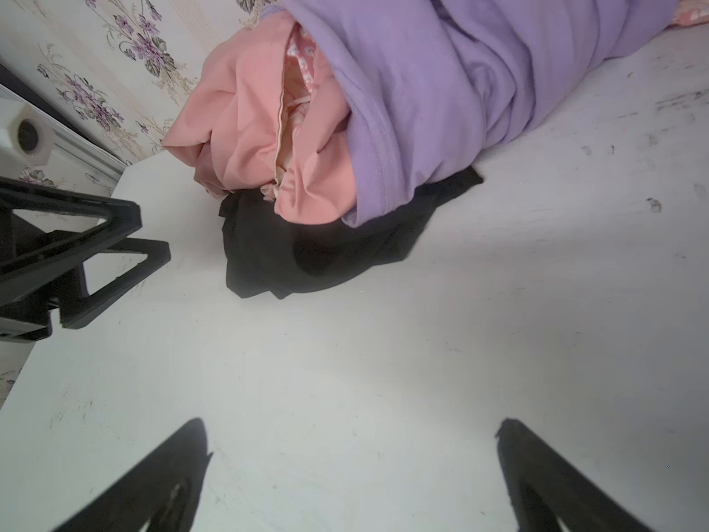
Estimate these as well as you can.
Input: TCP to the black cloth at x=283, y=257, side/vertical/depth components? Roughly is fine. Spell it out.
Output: Left: two inches; up: zero inches; forward: five inches.
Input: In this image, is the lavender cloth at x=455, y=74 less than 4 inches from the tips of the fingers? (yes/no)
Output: No.
